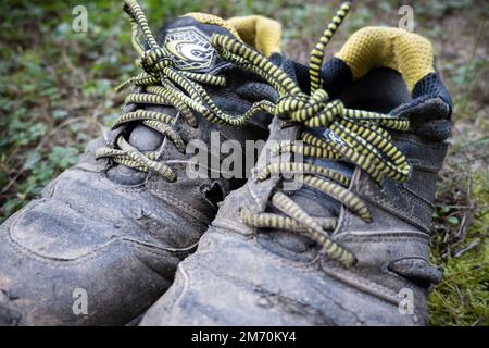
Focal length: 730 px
The width across the leather work boot at (333, 200) works out to 0.129 m.
The physical width of the boot logo patch at (189, 48) comes out to 0.038 m.
Of the leather work boot at (333, 200) and the boot logo patch at (189, 48), the more distant from the viewpoint is the boot logo patch.
A string stretched from the boot logo patch at (189, 48) to the yellow padded collar at (248, 30) would measure 0.067 m.
